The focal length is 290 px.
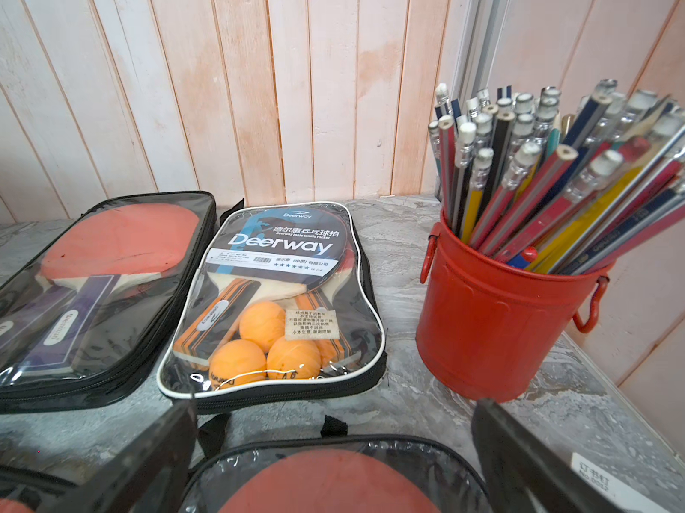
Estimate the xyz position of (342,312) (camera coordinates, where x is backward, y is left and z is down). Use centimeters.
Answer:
(-25.0, 0.0, 4.5)

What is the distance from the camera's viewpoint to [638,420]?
204 mm

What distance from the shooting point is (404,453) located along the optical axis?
173mm

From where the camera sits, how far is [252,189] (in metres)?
0.471

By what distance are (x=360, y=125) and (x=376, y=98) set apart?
4.2 centimetres

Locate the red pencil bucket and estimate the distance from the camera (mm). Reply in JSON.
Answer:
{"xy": [493, 319], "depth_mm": 174}

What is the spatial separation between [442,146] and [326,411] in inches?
7.23

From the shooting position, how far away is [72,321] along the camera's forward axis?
24.0 cm

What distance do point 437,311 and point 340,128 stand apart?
0.329 metres

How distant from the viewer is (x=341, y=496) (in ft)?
0.502

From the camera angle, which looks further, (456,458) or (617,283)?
(617,283)

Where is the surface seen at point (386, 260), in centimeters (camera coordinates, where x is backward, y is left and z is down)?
(-35.3, -5.3, 0.4)

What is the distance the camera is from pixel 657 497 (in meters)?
0.171

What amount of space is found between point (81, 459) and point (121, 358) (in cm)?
6.0

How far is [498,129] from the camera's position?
125 millimetres

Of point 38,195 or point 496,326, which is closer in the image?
point 496,326

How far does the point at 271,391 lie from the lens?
0.658ft

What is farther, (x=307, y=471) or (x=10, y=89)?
(x=10, y=89)
